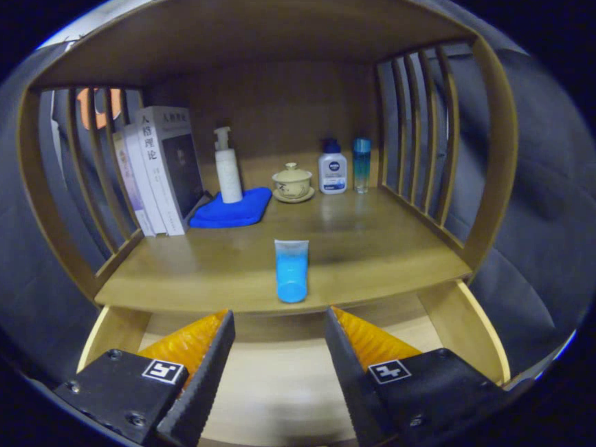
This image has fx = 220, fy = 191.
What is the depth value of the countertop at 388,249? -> 28.6 centimetres.
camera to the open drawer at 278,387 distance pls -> 20.1 centimetres.
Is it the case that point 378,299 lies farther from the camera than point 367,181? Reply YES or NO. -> NO.
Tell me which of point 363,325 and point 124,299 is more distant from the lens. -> Point 124,299.
